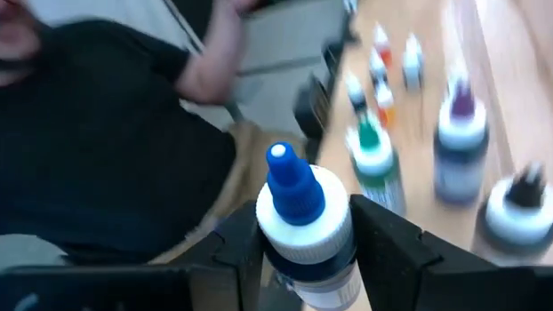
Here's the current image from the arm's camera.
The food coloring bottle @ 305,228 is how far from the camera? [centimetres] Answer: 7.9 cm
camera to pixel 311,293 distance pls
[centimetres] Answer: 9.8 cm
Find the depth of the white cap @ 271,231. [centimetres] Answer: 8.1 cm
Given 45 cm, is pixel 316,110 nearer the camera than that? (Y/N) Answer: Y
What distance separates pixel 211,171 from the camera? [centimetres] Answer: 67.5 cm
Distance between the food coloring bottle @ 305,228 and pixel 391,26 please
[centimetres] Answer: 48.5 cm
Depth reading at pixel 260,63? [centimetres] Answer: 226.6 cm
